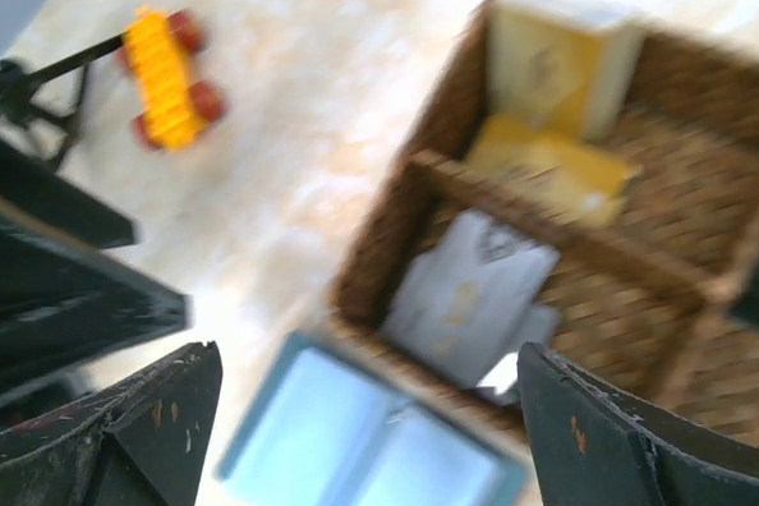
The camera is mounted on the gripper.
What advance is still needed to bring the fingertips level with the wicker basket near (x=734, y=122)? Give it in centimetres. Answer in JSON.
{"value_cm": 15.9}
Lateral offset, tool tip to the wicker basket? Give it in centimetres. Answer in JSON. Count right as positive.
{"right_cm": 18.5}
